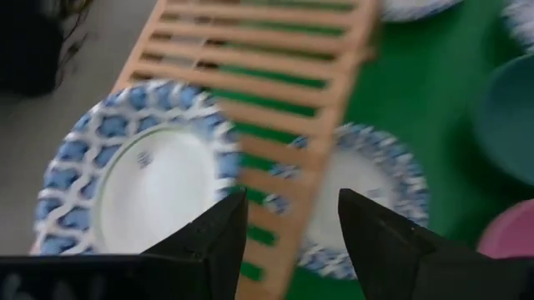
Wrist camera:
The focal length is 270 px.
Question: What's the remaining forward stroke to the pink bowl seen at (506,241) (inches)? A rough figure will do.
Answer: 5

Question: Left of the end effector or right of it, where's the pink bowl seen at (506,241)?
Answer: right

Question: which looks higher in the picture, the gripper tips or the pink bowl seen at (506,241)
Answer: the gripper tips

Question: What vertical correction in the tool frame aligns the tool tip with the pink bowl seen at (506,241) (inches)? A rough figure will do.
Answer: 4 down

